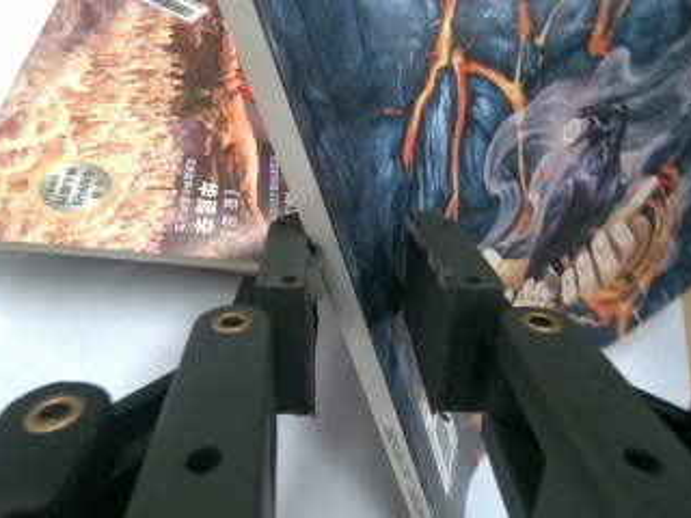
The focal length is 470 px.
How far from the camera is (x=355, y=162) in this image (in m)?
0.105

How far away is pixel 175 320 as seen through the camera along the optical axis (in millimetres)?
171

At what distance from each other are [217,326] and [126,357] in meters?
0.106

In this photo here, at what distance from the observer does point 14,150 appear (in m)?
0.165

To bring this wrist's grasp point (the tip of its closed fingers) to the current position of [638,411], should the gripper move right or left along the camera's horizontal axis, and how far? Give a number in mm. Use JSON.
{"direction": "right", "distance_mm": 29}

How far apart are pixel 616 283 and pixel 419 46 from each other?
0.458 feet

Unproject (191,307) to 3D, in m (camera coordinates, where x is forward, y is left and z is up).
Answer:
(0.176, 0.059, -0.018)

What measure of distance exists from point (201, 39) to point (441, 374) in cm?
21.5

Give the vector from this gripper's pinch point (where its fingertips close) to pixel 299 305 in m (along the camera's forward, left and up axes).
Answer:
(-0.036, 0.014, -0.001)

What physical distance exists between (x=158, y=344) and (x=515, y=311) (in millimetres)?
130

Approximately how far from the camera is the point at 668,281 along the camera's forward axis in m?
0.215

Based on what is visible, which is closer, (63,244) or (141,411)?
(141,411)

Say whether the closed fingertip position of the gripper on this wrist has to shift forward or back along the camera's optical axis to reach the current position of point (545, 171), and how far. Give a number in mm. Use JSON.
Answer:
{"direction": "forward", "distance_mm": 41}

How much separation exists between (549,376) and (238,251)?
0.407ft

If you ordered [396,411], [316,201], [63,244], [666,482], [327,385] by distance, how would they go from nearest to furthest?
[666,482] < [316,201] < [396,411] < [63,244] < [327,385]

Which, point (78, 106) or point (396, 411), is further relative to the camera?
point (78, 106)

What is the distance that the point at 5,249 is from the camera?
0.489ft

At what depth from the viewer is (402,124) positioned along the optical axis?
11.6cm

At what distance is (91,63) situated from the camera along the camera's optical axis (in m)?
0.201

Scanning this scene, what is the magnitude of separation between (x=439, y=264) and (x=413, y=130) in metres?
0.044

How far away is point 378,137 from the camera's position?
0.364 feet

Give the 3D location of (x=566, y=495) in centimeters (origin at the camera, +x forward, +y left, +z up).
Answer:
(5.5, -2.6, -2.8)

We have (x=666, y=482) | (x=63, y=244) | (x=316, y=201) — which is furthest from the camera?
(x=63, y=244)

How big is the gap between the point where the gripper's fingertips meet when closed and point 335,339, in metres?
0.077

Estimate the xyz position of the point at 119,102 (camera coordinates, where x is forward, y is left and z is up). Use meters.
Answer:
(0.192, 0.095, 0.066)

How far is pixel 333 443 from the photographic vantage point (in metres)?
0.162

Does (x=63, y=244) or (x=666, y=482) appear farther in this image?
(x=63, y=244)
